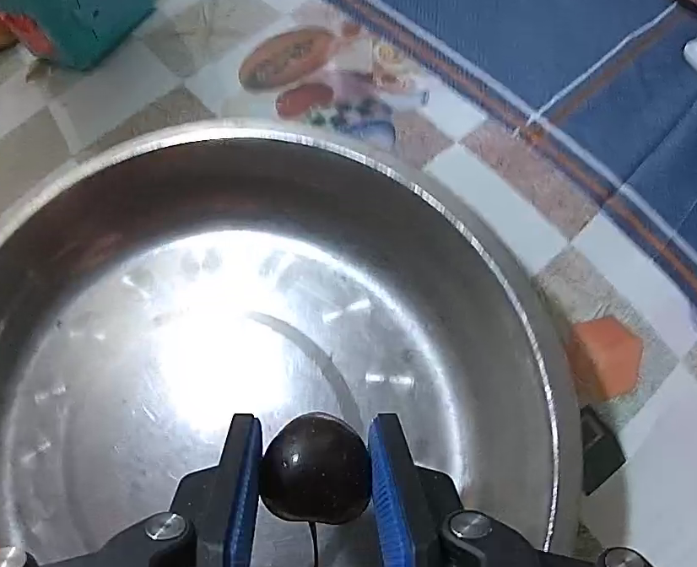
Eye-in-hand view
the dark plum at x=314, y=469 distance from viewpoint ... 0.107 metres
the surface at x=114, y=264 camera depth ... 0.197 metres
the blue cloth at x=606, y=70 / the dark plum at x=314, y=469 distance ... 0.227 metres
